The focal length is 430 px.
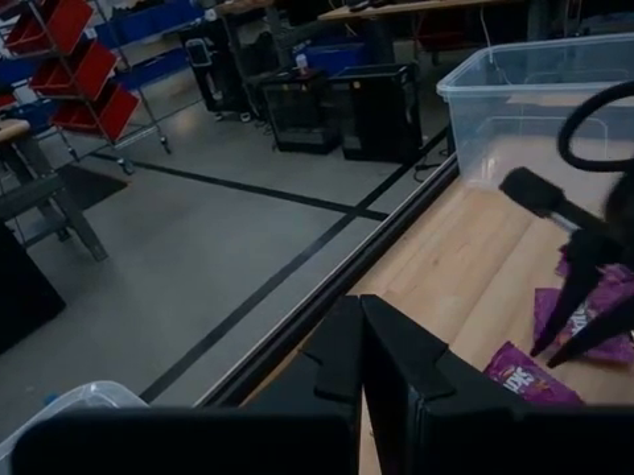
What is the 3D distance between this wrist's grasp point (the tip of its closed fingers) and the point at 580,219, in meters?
0.229

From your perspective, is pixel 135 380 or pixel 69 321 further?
pixel 69 321

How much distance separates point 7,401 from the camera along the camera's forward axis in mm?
1696

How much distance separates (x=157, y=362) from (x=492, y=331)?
5.160 ft

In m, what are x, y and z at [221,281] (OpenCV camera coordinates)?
(-0.456, 0.211, 2.034)

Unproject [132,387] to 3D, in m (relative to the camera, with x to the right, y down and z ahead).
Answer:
(-0.700, 0.569, 1.608)

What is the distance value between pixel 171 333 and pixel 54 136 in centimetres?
353.8

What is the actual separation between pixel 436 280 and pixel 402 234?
0.328 ft

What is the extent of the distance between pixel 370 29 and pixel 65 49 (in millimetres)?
2184

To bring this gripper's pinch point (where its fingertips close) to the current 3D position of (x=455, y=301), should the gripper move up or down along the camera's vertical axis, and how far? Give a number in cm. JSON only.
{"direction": "down", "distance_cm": 4.5}

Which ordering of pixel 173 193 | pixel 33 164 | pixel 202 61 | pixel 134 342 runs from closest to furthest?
pixel 134 342, pixel 33 164, pixel 173 193, pixel 202 61

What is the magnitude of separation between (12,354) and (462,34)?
3.301 meters

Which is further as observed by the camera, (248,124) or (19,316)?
(248,124)

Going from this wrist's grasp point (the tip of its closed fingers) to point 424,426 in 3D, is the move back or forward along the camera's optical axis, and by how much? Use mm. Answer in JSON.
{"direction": "back", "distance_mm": 51}

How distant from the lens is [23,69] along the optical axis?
4.175 m

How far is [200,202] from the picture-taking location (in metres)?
2.835

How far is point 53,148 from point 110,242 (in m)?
2.318

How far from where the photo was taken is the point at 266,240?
88.34 inches

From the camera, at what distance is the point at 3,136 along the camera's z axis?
77.85 inches

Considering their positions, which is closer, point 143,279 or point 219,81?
point 143,279

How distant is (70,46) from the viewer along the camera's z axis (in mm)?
3021

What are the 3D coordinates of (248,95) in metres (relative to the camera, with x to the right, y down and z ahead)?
(-0.587, -1.225, 3.690)

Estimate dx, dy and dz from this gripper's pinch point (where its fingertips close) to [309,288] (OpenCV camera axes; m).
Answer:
(-0.041, 0.198, 1.725)

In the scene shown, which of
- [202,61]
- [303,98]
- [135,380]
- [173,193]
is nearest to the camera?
[135,380]

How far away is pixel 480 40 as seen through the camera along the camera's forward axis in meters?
2.832

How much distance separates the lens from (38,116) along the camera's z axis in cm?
392.5

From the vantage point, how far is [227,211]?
8.627ft
